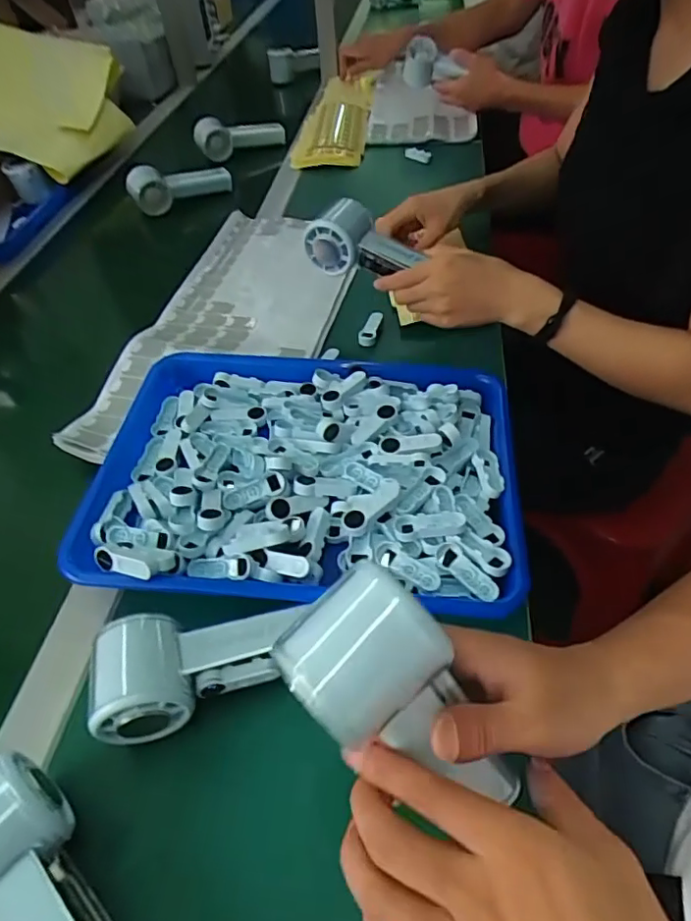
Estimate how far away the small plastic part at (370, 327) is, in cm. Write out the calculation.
Opposite edges: (376, 311), (364, 347)
Physical span ≈ 4.2 cm
Span in pixels = √((376 − 364)² + (347 − 311)²) = 38 px
Focal length ≈ 560 px
Depth = focal length × physical span / span in pixels = 560 × 4.2 / 38 = 61.9 cm
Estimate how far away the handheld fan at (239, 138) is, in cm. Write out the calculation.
Opposite edges: (193, 136), (285, 145)
Physical span ≈ 15.0 cm
Span in pixels = √((285 − 193)² + (145 − 136)²) = 92 px
Depth = focal length × physical span / span in pixels = 560 × 15.0 / 92 = 91.3 cm
